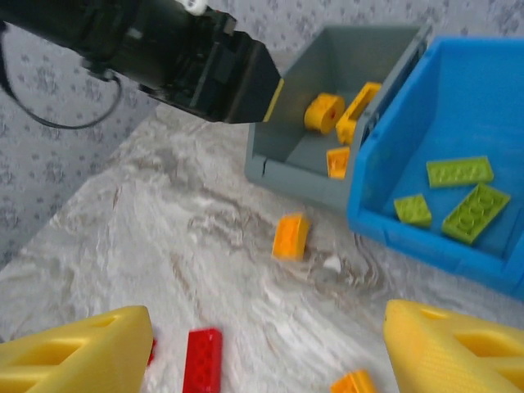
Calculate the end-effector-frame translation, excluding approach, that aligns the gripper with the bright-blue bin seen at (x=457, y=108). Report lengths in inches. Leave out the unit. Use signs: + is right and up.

[9.8, 0.0]

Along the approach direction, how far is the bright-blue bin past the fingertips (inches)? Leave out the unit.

13.7

